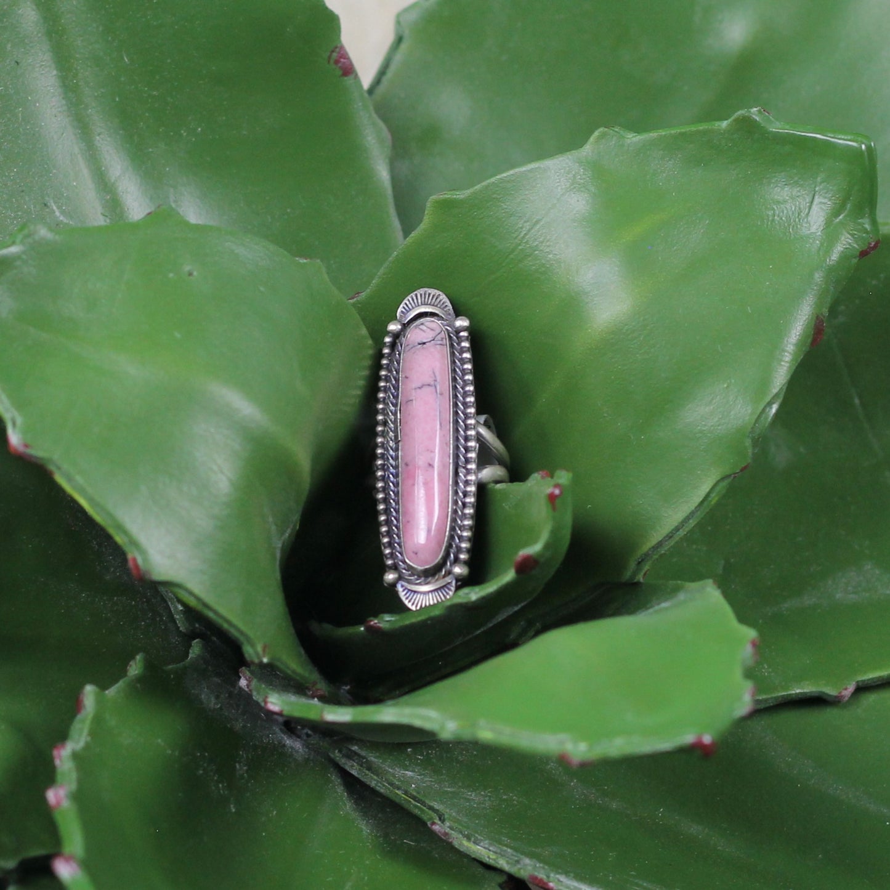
The estimated width of the silver setting is 1.4 centimeters.
Lengthwise, the rhodonite stone at [425, 443] comes in at around 3.6 centimeters.
The longest measurement of the ring at [429, 450] is around 4.6 centimeters.
The green leaf at [643, 311] lies at roughly 22.3 centimeters from the camera.
A gripper closing on the green leaf at [643, 311] needs an opening of about 5.2 centimeters.
